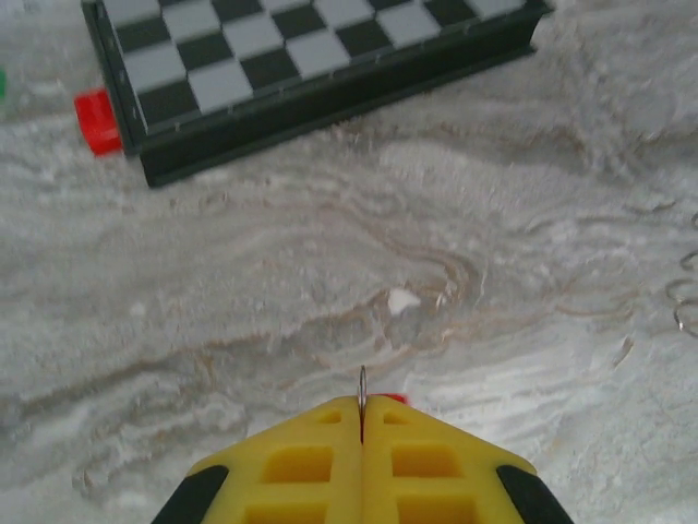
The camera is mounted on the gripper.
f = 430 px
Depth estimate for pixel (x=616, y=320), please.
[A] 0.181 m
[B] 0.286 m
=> [B] 0.286 m
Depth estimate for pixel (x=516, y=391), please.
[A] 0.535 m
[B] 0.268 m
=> [B] 0.268 m
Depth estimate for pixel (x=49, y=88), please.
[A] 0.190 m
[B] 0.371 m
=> [B] 0.371 m
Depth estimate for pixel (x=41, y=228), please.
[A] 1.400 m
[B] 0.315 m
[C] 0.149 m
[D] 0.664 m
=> [B] 0.315 m
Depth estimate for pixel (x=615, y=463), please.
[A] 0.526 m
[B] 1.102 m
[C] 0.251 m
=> [C] 0.251 m
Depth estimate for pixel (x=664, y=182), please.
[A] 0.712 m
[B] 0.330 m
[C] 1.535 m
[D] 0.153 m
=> [B] 0.330 m
